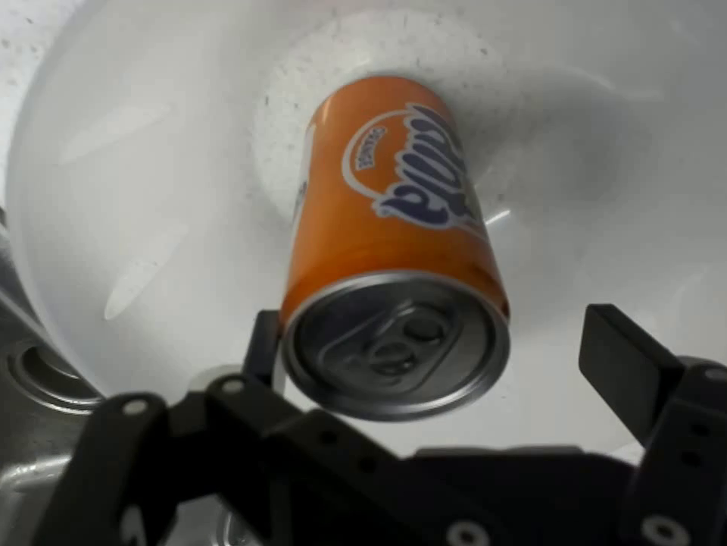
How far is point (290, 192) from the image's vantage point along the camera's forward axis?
0.227 metres

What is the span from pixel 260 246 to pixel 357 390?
112mm

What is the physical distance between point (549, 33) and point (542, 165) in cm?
5.1

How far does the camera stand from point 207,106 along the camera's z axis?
194 mm

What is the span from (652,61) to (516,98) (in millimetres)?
45

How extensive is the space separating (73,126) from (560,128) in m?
0.166

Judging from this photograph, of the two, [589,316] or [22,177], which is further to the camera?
[589,316]

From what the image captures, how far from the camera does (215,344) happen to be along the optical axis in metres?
0.217

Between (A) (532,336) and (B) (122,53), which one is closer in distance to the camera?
(B) (122,53)

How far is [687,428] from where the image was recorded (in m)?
0.093

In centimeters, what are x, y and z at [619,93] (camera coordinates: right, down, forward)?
(9.1, -6.4, 20.2)

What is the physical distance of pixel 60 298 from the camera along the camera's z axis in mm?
153

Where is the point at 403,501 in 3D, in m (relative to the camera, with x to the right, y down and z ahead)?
(0.005, 0.031, 0.076)

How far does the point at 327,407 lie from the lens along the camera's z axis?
0.461ft

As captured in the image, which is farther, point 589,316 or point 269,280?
point 269,280

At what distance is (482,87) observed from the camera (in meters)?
0.199

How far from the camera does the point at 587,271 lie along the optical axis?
0.794 ft
